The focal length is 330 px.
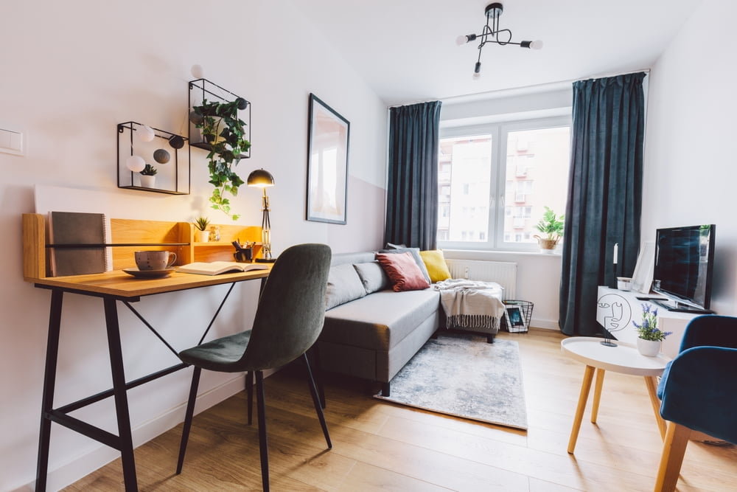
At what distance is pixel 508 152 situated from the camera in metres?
3.96

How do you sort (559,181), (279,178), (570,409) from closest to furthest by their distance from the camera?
(570,409)
(279,178)
(559,181)

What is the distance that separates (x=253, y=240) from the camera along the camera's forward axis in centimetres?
203

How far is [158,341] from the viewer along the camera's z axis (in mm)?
1557

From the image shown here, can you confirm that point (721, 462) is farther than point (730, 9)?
No

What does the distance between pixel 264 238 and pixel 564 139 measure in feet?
11.7

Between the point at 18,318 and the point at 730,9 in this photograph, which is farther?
the point at 730,9

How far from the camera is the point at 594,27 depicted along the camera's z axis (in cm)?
254

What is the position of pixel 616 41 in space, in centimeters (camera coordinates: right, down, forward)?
(204, -168, 271)

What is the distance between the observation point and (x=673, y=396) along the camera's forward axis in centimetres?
106

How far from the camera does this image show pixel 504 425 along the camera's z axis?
5.58ft

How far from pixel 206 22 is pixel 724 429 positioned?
2.66m

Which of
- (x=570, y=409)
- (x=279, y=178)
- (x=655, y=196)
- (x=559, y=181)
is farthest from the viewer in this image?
(x=559, y=181)

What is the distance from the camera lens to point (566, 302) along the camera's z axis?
3418 mm

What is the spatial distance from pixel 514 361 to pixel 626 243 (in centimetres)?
175

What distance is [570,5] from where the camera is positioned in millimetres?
2309

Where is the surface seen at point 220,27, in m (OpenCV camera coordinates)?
(-0.80, -1.19, 1.80)

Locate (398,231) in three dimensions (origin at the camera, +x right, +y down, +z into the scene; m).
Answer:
(0.37, -0.18, 4.15)

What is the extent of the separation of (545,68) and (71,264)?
381cm

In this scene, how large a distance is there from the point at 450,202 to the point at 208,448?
3.58 meters

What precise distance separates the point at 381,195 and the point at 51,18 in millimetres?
3258

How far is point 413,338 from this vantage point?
2363mm

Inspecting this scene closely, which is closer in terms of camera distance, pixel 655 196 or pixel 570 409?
pixel 570 409
